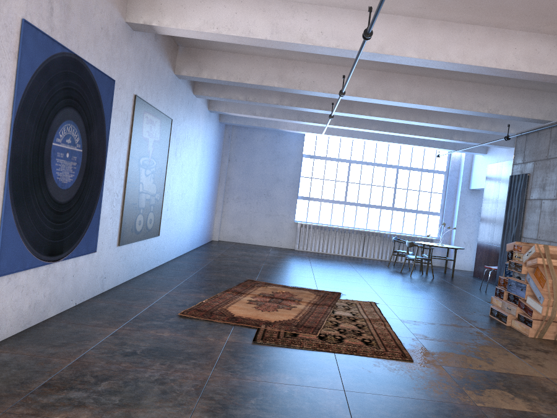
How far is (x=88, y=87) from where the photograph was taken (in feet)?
19.8

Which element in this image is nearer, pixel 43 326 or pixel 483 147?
pixel 43 326

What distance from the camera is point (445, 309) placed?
29.6 ft

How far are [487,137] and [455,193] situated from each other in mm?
3812

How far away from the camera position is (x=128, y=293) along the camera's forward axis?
7412mm

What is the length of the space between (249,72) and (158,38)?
1.84 metres

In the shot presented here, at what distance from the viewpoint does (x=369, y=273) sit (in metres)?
13.0

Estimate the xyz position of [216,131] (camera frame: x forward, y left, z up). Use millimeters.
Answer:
(15366, 1709, 2149)

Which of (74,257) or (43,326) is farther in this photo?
(74,257)

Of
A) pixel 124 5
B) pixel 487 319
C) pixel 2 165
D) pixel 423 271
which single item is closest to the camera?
pixel 2 165

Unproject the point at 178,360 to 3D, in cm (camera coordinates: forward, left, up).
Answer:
(477, 86, -132)

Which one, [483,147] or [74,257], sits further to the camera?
[483,147]

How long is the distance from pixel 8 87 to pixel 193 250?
930 cm

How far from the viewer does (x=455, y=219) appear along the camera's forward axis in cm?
1681

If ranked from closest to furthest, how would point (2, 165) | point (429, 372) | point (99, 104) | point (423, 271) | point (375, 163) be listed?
point (2, 165) → point (429, 372) → point (99, 104) → point (423, 271) → point (375, 163)

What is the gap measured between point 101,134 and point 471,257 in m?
13.1

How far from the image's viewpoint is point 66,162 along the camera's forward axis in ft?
18.7

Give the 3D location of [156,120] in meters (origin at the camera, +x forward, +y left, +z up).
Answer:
(8.94, 1.95, 1.42)

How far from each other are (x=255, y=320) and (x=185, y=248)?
21.2 ft

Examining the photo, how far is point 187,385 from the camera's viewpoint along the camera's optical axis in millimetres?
4197

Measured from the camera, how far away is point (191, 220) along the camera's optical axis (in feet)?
43.0

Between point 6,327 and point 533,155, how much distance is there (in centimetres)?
883

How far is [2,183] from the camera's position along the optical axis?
455 centimetres
